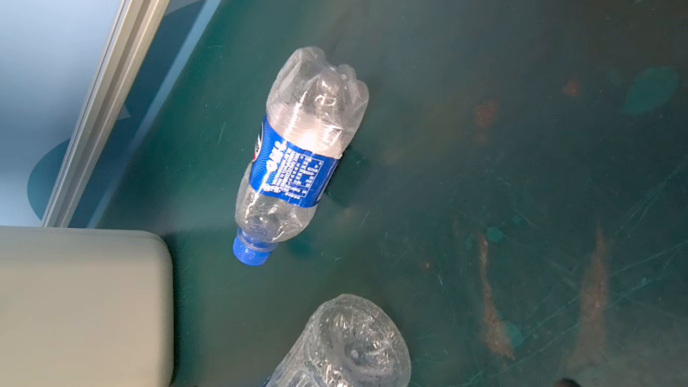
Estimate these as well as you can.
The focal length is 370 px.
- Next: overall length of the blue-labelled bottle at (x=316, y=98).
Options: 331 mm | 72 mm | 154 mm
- 154 mm
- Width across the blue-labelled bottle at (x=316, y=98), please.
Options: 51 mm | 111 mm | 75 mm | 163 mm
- 51 mm
